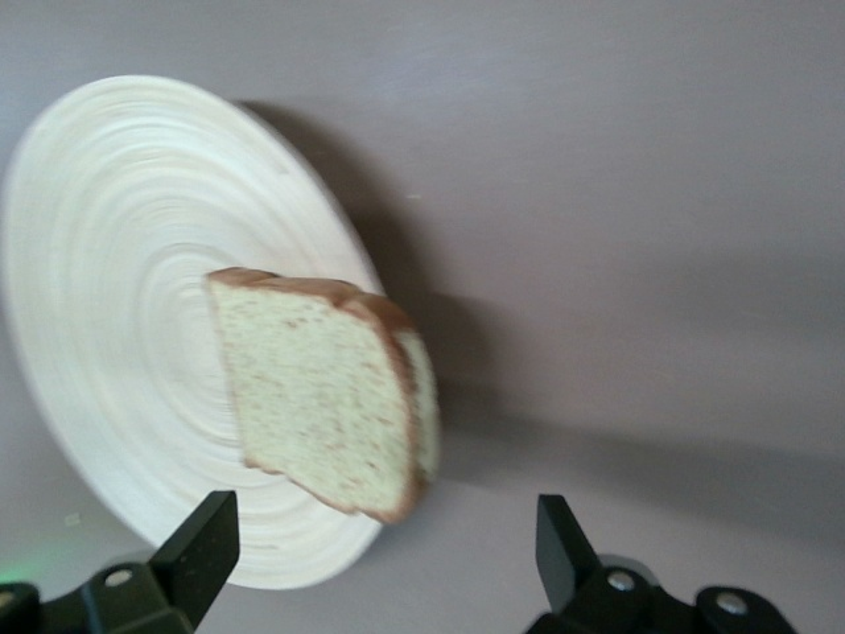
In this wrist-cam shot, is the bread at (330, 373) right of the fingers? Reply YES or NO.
NO
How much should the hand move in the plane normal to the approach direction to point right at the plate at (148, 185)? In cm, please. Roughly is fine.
14 cm left / 12 cm up
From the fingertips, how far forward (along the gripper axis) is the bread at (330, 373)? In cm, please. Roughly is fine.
6 cm
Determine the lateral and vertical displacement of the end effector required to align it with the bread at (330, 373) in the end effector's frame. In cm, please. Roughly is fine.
3 cm left / 3 cm up
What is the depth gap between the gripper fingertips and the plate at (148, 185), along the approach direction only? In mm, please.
125 mm
